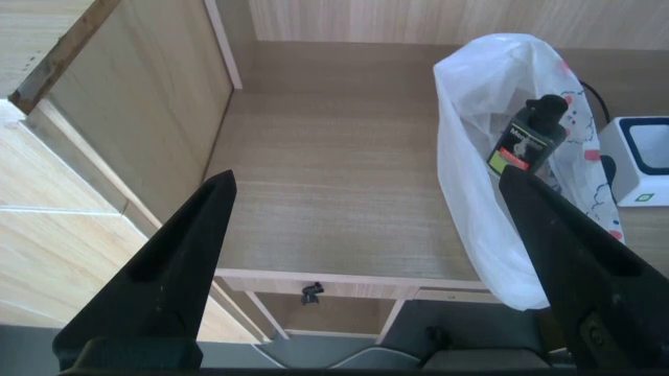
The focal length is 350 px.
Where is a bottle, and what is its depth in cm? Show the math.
Pixel: (535, 135)
Opposite edges: (510, 120), (549, 153)
Size in pixels = sqrt((549 - 510)**2 + (153 - 120)**2) = 51 px
True size ~ 6.0 cm
Depth = focal length * true size / size in pixels = 350 * 6.0 / 51 = 41.2 cm
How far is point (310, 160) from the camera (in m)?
0.51
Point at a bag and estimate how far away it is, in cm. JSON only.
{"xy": [507, 69], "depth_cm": 48.7}
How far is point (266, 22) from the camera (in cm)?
63.0
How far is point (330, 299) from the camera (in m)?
0.97
